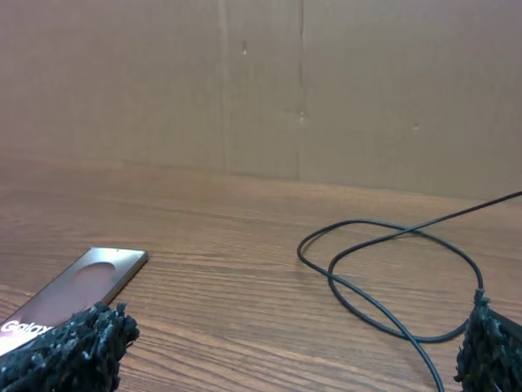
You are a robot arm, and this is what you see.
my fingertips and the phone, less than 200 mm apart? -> No
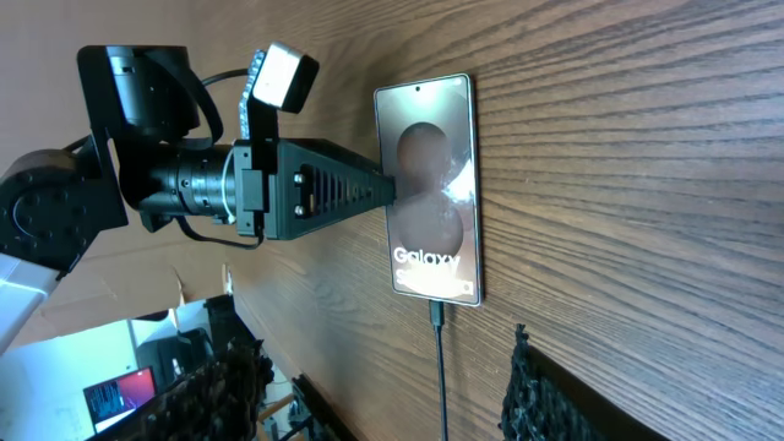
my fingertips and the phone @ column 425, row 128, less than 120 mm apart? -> No
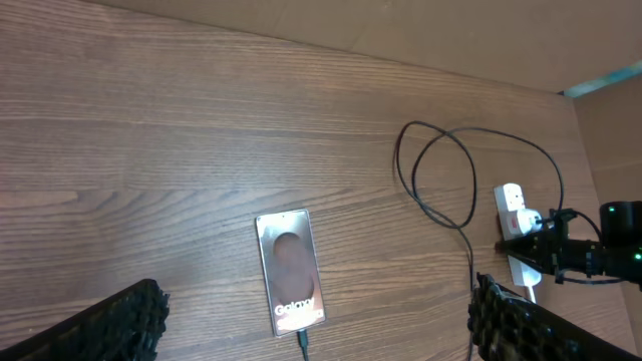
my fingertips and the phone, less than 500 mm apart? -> Yes
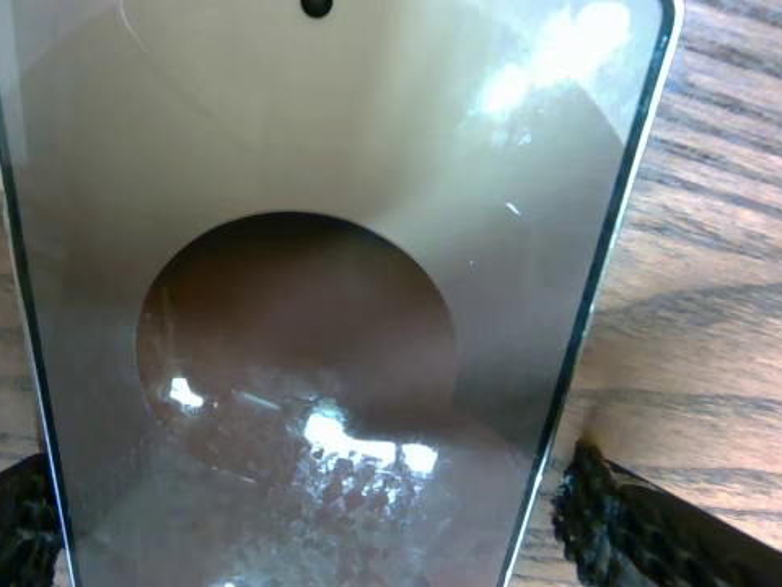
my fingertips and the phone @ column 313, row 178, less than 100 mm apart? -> Yes
